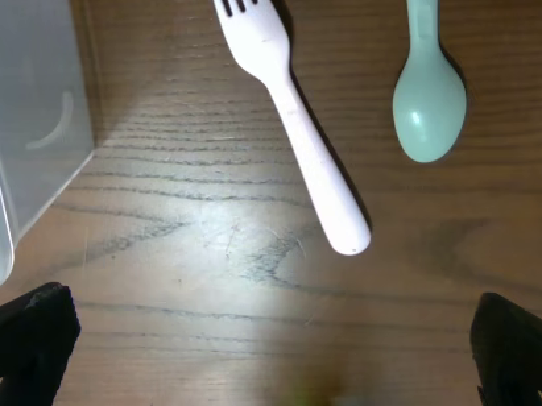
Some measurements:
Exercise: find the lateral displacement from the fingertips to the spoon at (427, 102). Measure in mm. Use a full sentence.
Measured sideways from the fingers, the position of the spoon at (427, 102) is 72 mm right.
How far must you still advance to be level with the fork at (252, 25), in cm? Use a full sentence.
Projected onto the approach axis, the distance from the fingertips to the fork at (252, 25) comes to 12.0 cm.
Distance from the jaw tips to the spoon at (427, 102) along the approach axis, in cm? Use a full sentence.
The forward distance from the fingertips along the approach axis to the spoon at (427, 102) is 11.8 cm.
